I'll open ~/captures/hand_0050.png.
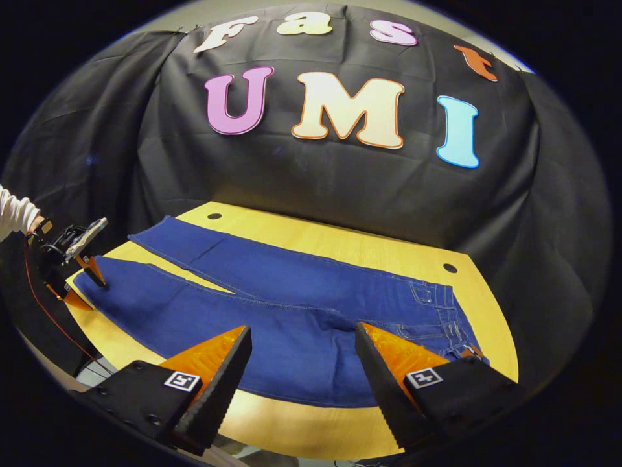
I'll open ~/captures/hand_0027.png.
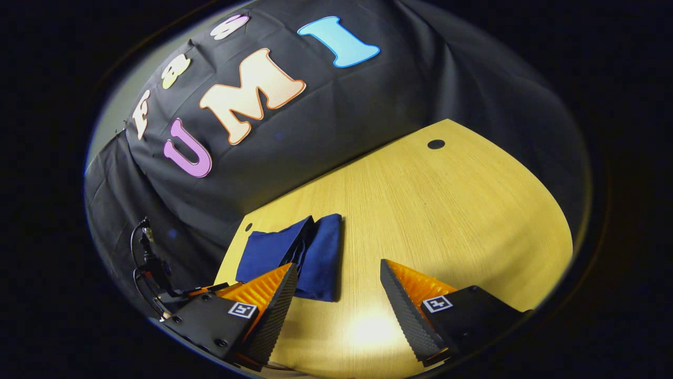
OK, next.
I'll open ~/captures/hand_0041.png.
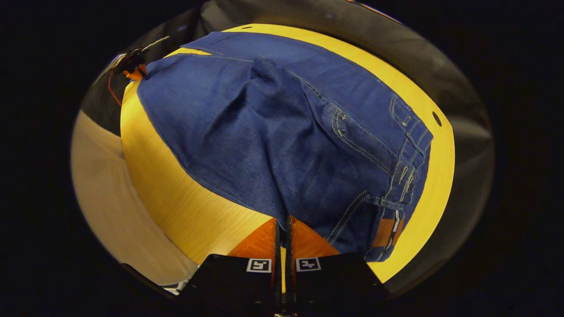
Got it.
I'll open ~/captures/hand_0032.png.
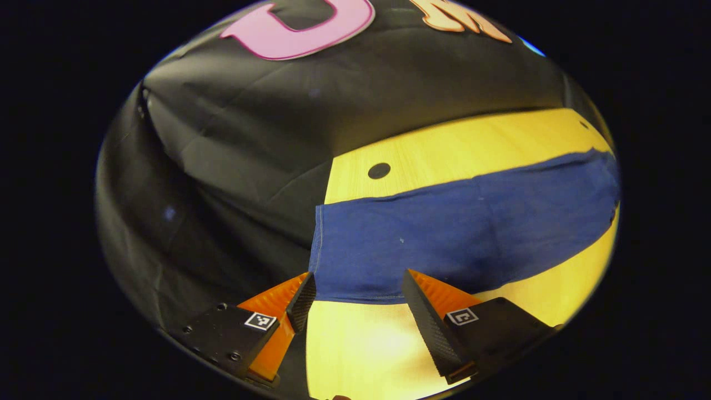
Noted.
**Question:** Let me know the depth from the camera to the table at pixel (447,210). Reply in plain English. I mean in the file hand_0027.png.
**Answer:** That's 31.6cm.

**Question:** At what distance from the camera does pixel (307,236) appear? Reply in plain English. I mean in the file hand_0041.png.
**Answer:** Looks like 9.6cm.

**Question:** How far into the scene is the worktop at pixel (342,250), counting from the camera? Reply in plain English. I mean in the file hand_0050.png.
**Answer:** Depth: 57.6cm.

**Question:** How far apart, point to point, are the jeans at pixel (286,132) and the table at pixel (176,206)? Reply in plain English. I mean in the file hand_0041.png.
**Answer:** Around 16.4cm, point to point.

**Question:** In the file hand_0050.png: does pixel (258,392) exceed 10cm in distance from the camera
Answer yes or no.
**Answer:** yes

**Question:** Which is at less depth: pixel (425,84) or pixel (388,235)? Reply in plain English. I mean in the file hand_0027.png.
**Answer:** Pixel (388,235), by the look of it.

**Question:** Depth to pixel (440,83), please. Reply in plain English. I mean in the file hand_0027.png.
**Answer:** The camera is 48.9cm from pixel (440,83).

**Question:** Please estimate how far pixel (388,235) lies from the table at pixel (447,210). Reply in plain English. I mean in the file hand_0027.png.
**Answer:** Estimated: 14.9cm.

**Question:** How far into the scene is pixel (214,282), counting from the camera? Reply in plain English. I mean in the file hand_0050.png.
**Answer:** About 38.7cm.

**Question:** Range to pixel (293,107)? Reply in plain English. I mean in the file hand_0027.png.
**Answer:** Maybe 56.3cm.

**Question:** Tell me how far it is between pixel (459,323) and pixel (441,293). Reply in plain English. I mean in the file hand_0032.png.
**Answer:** My estimate is 3.7cm.

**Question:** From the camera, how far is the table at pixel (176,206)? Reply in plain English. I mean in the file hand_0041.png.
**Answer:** Roughly 12.8cm from the viewpoint.

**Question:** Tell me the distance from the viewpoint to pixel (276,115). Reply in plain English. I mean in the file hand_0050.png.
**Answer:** 58.9cm or so.

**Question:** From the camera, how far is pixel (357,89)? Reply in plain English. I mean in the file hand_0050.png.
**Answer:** Its depth is about 49.1cm.

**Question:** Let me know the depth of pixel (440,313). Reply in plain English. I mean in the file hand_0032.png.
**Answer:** Its depth is about 6.9cm.

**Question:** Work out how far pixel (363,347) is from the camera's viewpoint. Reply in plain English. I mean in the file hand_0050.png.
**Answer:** 11.8cm.

